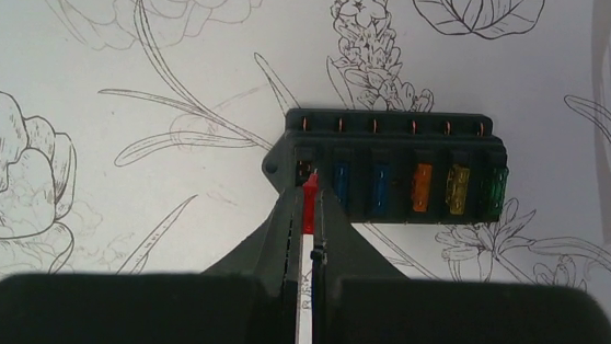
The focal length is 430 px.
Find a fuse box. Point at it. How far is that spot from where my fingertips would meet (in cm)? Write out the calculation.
Where the fingertips would meet: pixel (296, 198), depth ≈ 14.9 cm
Fuse box: pixel (421, 168), depth ≈ 17.0 cm
Ahead = object depth - fingertip depth = 17.0 - 14.9 = 2.1 cm
Right of the fingertips ≈ 4.8 cm
Down from the fingertips ≈ -0.9 cm
Distance = sqrt(ahead^2 + right^2 + down^2) = sqrt(2.1^2 + 4.8^2 + (-0.9)^2) = 5.3 cm
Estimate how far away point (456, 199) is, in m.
0.172
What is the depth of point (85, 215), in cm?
20.5
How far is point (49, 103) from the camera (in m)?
0.193
